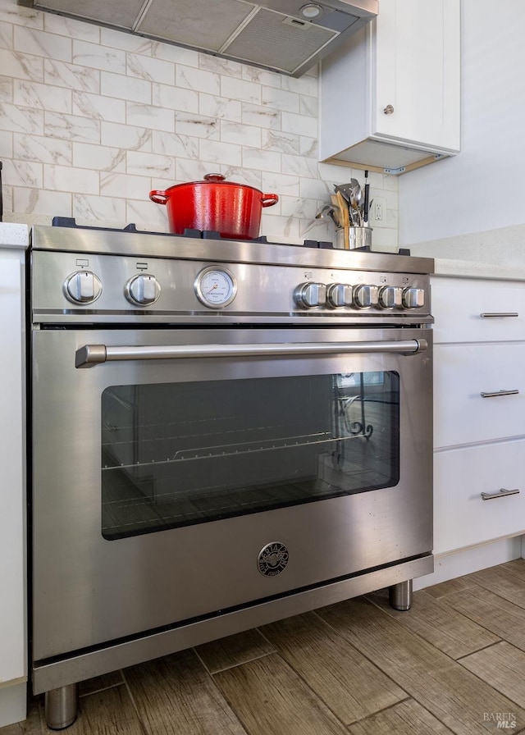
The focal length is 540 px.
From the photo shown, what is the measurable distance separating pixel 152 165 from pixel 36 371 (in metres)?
1.07

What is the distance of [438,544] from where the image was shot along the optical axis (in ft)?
4.87

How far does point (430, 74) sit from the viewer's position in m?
1.97

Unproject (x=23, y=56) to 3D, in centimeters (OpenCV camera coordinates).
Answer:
(-70, -91, 158)

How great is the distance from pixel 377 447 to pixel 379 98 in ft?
4.07

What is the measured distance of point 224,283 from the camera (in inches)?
43.6

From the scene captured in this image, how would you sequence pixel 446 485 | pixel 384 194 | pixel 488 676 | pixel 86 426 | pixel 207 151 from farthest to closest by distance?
pixel 384 194 > pixel 207 151 > pixel 446 485 > pixel 488 676 > pixel 86 426

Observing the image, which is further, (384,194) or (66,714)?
(384,194)

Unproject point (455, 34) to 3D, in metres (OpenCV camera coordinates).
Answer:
(0.72, -1.25, 2.02)

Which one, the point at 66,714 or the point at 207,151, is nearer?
the point at 66,714

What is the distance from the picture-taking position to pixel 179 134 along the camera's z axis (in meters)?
1.82

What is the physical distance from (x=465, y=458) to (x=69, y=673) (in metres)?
1.12

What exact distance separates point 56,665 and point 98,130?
4.85 feet

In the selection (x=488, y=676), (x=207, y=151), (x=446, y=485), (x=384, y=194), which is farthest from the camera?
(x=384, y=194)

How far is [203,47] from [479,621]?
1.95m

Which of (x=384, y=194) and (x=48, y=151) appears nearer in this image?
(x=48, y=151)

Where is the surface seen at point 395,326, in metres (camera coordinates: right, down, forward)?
(0.34, -0.10, 1.38)

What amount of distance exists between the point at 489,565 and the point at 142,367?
135 cm

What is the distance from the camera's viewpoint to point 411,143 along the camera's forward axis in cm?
194

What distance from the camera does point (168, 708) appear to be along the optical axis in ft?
3.53

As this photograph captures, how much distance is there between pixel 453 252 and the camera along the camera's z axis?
208cm

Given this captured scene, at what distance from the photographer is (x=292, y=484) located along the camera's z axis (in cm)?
122

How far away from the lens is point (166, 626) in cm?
109
